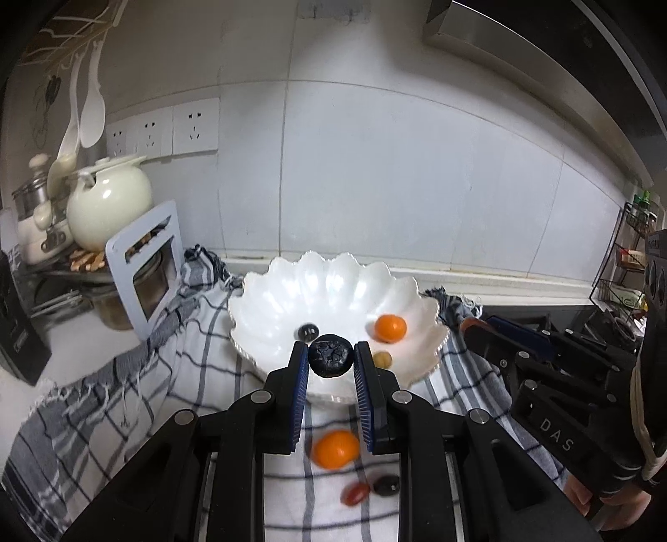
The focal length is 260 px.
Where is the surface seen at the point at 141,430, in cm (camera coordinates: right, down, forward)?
(-21.2, 16.6, 19.3)

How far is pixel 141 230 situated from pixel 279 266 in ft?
0.719

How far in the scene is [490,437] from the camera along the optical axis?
0.164 feet

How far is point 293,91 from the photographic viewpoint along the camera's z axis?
11.97 inches

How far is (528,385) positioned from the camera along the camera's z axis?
8.1 centimetres

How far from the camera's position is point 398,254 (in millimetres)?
467

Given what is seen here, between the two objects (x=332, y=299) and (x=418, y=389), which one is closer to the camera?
(x=418, y=389)

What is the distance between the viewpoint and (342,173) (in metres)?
0.382

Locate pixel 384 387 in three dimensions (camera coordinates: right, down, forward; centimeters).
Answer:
(1.9, 3.7, 8.4)

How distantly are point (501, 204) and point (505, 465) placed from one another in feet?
1.684

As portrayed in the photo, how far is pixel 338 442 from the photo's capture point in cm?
19.9

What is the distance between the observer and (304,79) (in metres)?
0.292

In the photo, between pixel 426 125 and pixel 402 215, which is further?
pixel 402 215

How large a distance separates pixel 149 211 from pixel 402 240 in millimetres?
427

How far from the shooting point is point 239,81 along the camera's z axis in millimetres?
285

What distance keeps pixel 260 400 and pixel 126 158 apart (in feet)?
1.247

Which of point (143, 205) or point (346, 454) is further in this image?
point (143, 205)
